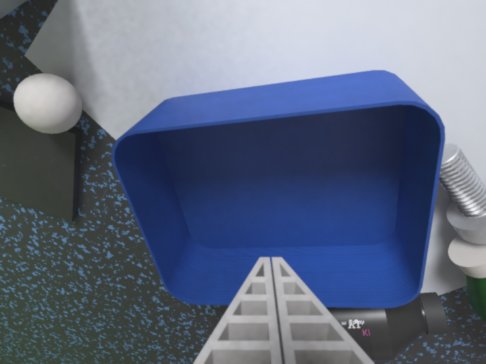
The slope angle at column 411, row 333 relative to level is 38 deg.
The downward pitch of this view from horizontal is 57 deg.
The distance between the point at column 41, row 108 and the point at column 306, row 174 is 7.2 inches.
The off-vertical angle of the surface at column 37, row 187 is 90 deg.
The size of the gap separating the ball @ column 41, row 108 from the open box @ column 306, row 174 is 1.8 inches.
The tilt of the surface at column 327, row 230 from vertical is 90 deg.
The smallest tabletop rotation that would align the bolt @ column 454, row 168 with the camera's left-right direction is 47 deg.
